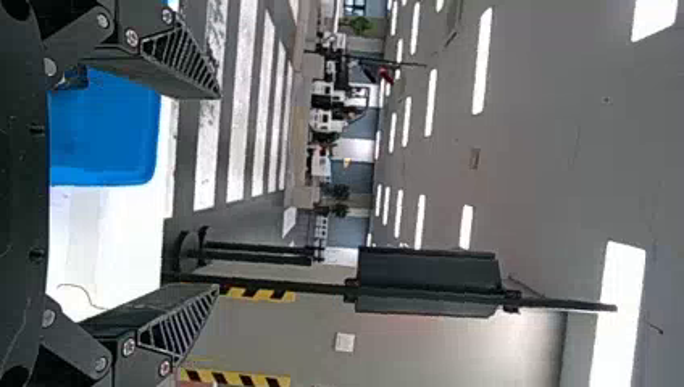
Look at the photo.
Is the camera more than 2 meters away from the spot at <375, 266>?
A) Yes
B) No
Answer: B
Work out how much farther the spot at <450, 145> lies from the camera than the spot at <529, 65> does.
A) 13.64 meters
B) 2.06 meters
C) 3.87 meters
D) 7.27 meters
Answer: B
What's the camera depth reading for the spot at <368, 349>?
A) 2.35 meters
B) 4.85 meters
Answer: A
